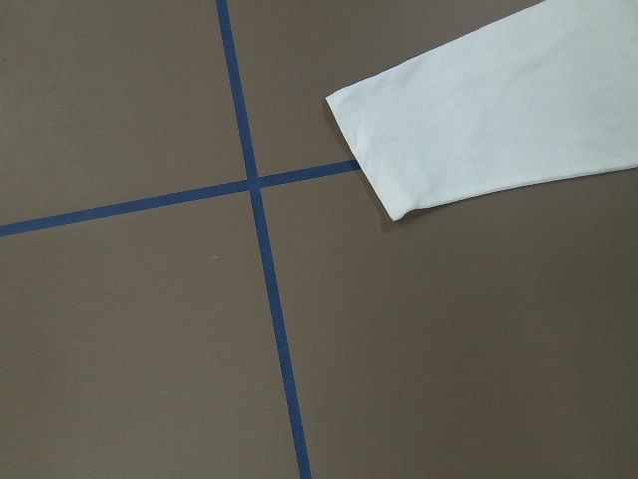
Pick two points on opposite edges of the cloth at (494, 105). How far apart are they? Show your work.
Physical size ≈ 14.8 cm
Edge pixels: (477, 29), (512, 186)
Size in the image = √((512 - 477)² + (186 - 29)²) = 161 px
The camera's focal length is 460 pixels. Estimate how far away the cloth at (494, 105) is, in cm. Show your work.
Depth = focal length × physical size / size in the image = 460 × 14.8 / 161 = 42.3 cm
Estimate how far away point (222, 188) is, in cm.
41.9
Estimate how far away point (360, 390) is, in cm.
40.5
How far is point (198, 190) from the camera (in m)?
0.419
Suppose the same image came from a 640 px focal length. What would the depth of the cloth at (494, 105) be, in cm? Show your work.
Depth = focal length × physical size / size in the image = 640 × 14.8 / 161 = 58.8 cm
